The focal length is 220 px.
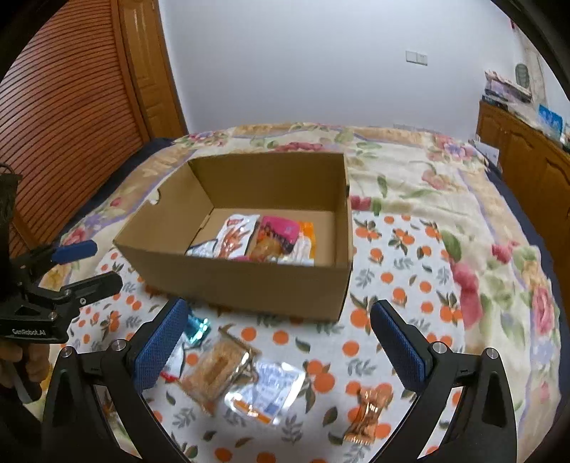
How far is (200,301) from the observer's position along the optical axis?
30.6 cm

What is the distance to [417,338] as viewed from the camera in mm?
71

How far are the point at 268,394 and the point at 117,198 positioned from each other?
0.67 m

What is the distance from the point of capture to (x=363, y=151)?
26.89 inches

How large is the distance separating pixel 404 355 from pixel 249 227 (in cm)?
34.1

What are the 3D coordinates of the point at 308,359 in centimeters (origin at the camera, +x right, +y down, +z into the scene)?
(3.6, 14.9, 23.5)

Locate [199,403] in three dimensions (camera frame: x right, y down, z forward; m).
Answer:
(-0.098, 0.206, 0.199)

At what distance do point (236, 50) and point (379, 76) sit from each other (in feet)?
3.60

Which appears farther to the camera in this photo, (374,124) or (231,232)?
(374,124)

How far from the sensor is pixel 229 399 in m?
0.19

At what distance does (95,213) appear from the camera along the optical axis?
48.5 centimetres

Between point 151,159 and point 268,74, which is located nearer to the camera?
point 151,159

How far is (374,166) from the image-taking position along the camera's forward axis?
1.954 feet

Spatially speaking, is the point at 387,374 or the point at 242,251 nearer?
the point at 387,374

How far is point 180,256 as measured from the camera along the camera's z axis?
212 mm

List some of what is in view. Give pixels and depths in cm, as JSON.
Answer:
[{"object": "copper-foil sweet", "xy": [369, 415], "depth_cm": 16.6}]

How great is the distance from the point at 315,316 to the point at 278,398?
0.11m

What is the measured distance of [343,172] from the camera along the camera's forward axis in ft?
1.02
